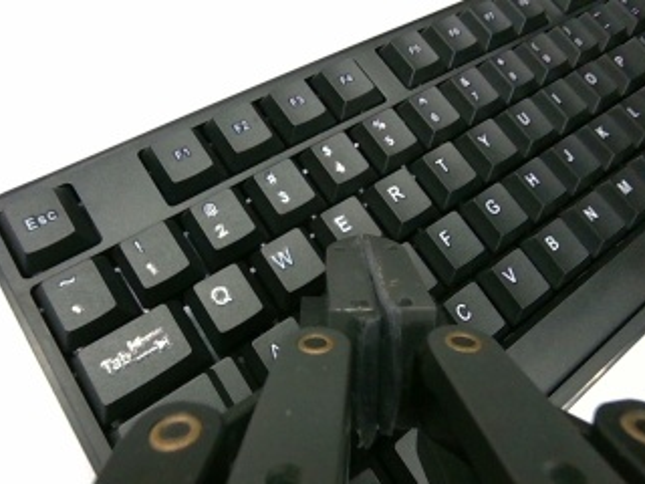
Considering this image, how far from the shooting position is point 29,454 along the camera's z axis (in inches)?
4.18

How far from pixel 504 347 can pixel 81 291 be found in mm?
109

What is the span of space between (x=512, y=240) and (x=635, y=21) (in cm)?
12.0

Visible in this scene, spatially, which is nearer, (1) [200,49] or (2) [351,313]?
(2) [351,313]

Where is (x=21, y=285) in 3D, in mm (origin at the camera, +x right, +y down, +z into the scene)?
(-72, 10, 104)

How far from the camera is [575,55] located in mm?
161

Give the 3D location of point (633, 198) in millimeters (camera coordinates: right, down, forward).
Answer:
(101, -14, 140)

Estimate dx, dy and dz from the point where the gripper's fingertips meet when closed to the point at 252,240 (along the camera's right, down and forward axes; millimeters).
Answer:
(-29, -8, 2)

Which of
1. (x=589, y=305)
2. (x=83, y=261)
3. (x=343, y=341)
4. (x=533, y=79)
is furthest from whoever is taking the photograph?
(x=533, y=79)

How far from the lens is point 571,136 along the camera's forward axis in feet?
0.478

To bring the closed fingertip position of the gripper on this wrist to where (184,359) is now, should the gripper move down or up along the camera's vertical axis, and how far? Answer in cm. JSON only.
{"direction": "down", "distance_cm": 2.0}

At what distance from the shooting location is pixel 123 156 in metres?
0.119

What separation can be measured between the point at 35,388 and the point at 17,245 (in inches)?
1.47

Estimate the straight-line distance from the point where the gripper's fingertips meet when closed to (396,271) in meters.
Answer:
0.028

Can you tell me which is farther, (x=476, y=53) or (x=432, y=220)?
(x=476, y=53)

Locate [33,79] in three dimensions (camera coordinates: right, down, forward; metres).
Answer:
(-0.097, -0.055, 0.147)

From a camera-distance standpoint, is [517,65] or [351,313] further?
[517,65]

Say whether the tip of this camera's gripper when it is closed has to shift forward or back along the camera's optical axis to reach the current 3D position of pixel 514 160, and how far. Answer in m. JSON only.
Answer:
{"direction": "forward", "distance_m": 0.027}

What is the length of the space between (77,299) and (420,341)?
0.257 feet

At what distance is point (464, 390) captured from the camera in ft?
0.191

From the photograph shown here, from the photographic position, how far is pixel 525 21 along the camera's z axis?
0.535ft

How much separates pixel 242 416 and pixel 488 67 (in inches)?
5.55

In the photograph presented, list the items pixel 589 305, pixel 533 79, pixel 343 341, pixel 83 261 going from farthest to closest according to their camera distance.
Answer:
pixel 533 79 > pixel 589 305 > pixel 83 261 > pixel 343 341

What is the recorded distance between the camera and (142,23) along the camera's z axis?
0.163 m

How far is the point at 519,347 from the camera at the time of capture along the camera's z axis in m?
0.117

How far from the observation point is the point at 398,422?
79mm
